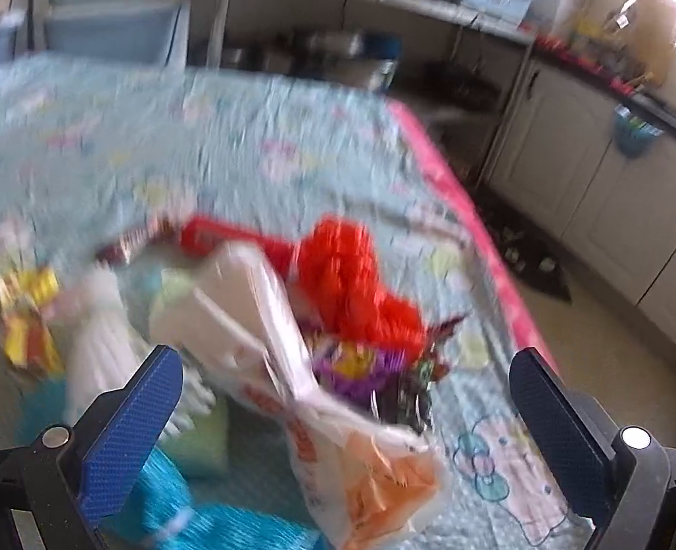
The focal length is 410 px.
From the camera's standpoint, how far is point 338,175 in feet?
1.487

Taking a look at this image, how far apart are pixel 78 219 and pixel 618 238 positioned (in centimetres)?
153.0

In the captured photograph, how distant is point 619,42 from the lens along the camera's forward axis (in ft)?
4.011

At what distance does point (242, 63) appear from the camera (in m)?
1.010

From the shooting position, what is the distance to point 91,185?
1.133 feet

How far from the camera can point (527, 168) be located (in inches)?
56.84

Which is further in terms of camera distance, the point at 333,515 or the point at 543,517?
the point at 543,517

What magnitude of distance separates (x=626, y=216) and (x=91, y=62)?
63.71 inches

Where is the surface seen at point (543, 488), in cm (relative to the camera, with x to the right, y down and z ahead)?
(13.5, 14.6, 21.7)

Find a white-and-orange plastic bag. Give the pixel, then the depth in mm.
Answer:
[325, 400], 191 mm

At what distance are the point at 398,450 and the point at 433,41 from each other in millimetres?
1690

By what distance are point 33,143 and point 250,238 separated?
0.348 meters

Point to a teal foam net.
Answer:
(226, 545)

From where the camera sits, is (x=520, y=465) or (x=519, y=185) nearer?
(x=520, y=465)

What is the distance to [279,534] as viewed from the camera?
149 mm

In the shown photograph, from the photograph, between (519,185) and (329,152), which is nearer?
(329,152)

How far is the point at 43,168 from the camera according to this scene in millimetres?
347

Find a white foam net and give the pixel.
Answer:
(101, 341)

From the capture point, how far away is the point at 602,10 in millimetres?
1275

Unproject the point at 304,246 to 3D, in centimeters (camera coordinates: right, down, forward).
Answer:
(-2.4, -2.0, 28.0)
